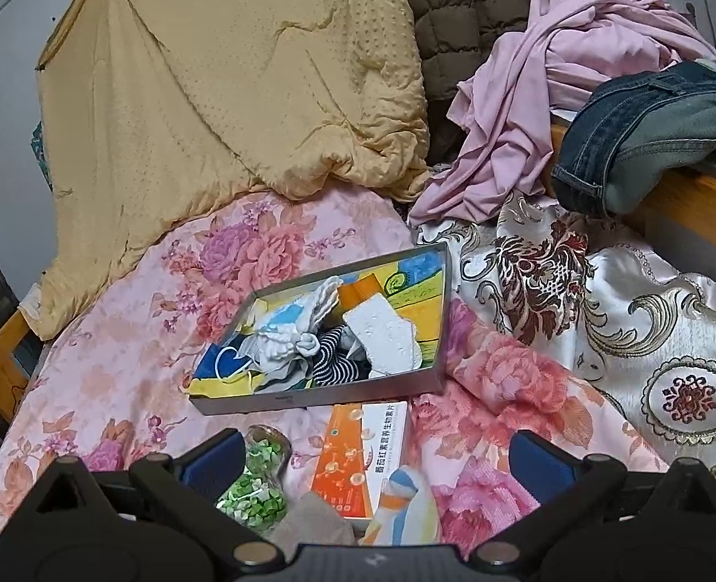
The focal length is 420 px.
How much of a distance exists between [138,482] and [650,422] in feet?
1.033

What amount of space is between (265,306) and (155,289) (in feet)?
0.912

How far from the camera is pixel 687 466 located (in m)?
0.066

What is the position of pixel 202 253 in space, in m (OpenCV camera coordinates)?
(-0.329, -0.084, 0.836)

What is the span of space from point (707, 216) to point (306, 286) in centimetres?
58.5

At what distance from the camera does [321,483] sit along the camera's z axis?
335 millimetres

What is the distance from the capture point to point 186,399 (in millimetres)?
584

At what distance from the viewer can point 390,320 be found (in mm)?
460

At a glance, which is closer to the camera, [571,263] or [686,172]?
[686,172]

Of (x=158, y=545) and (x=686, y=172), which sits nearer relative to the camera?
(x=158, y=545)

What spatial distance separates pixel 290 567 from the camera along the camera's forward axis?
0.049 metres

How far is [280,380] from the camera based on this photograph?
530 millimetres

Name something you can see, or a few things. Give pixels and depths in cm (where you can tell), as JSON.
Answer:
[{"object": "grey-brown cloth", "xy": [311, 523]}, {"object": "striped sock", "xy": [334, 367], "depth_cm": 49.3}, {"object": "grey tray", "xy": [317, 392], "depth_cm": 45.4}]

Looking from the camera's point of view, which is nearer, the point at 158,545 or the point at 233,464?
the point at 158,545

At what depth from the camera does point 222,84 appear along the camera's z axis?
0.944m

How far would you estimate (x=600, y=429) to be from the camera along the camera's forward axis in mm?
265

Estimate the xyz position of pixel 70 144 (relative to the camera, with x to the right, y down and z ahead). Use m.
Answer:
(-0.924, -0.496, 1.039)

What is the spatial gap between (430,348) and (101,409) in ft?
1.715
